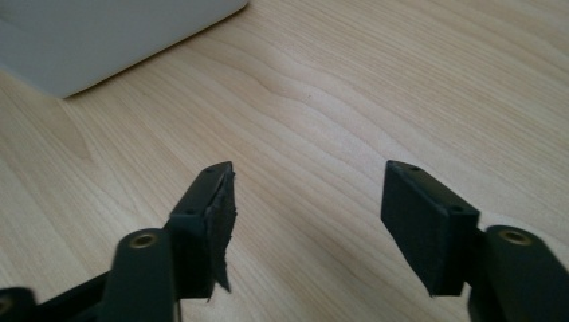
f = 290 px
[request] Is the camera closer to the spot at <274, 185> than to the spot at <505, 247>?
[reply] No.
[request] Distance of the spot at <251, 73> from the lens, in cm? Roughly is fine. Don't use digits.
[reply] Nineteen centimetres.
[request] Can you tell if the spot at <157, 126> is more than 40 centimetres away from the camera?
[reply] No.
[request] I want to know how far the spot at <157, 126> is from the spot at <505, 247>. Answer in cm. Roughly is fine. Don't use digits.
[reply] Eighteen centimetres.
